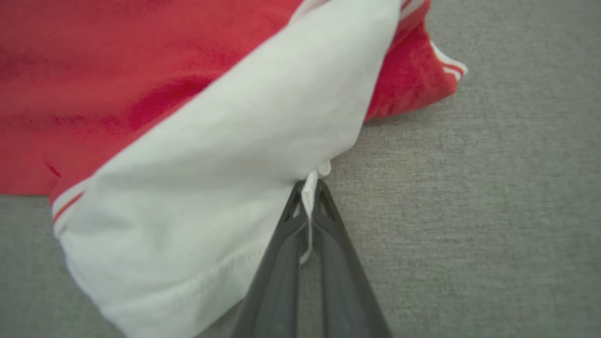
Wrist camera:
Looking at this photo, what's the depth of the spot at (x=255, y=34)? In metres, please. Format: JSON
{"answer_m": 0.126}
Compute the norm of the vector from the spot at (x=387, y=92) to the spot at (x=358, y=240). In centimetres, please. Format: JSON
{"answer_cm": 6.1}
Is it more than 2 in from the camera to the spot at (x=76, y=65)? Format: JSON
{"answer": true}
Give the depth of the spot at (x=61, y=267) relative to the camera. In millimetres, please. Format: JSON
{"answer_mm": 102}
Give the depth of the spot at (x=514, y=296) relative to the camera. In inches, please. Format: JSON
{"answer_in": 3.2}
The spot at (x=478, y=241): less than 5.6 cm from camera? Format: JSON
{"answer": false}
